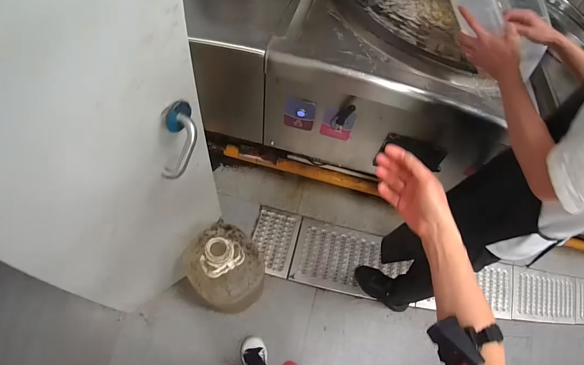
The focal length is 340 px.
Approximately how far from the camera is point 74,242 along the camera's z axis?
64.1cm

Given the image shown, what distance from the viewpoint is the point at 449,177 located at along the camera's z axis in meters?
1.110

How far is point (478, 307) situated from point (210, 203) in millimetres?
843

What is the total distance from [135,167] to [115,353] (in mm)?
1172

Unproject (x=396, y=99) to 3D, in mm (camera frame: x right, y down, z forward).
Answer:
(314, -246, 951)

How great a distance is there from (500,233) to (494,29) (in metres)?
0.527

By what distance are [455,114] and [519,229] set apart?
0.405 metres

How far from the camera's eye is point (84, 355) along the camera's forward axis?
4.074 ft

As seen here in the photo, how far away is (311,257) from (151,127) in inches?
41.83

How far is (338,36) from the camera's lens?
1.044 metres

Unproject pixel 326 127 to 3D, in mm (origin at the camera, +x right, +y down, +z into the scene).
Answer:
(117, -185, 1123)

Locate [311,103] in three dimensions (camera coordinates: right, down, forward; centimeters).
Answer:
(6.3, -25.1, 104.9)

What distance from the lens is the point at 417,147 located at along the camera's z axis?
3.594 ft

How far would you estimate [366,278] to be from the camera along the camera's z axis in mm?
1440

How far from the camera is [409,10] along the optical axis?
1084 millimetres

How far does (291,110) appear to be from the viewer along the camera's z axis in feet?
3.641

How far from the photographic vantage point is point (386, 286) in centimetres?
139.6
